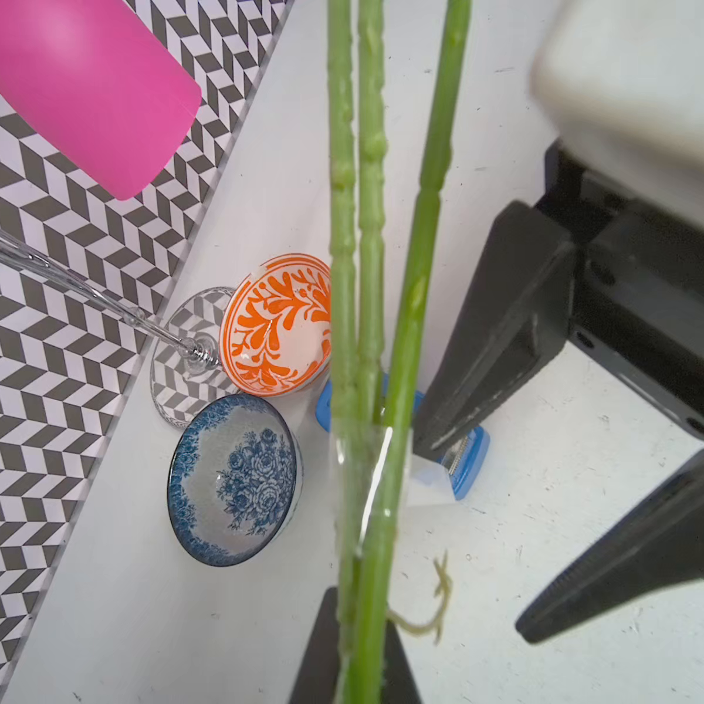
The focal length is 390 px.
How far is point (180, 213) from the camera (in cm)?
49.4
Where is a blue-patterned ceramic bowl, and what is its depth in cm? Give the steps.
Position in the image: (236, 475)
Edge pixels: (183, 432), (280, 529)
Apparent span = √((280 - 183)² + (529 - 432)²) = 137 px
Actual span ≈ 11.0 cm
Depth = focal length · actual span / apparent span = 390 · 11.0 / 137 = 31.3 cm
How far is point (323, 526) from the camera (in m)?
0.31
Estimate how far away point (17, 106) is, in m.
0.20
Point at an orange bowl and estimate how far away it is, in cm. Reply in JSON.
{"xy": [274, 343], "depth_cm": 35.5}
